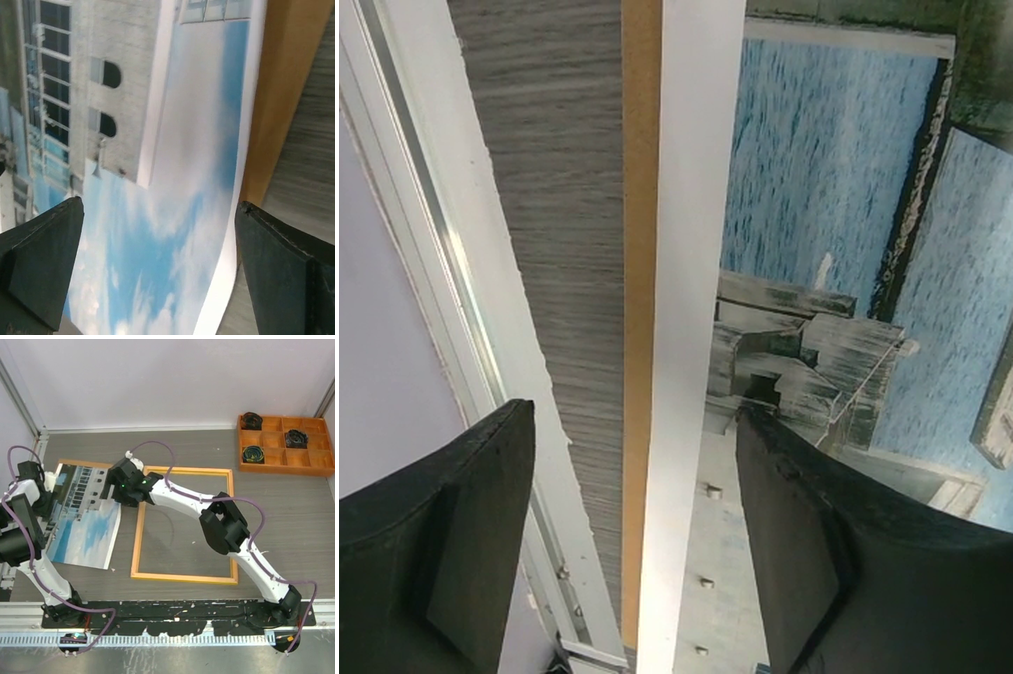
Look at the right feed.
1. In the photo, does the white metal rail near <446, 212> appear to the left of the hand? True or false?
True
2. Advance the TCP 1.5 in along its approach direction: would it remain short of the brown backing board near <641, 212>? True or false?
False
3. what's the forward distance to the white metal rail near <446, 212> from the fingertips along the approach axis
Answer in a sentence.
The forward distance from the fingertips along the approach axis to the white metal rail near <446, 212> is 6.0 cm.
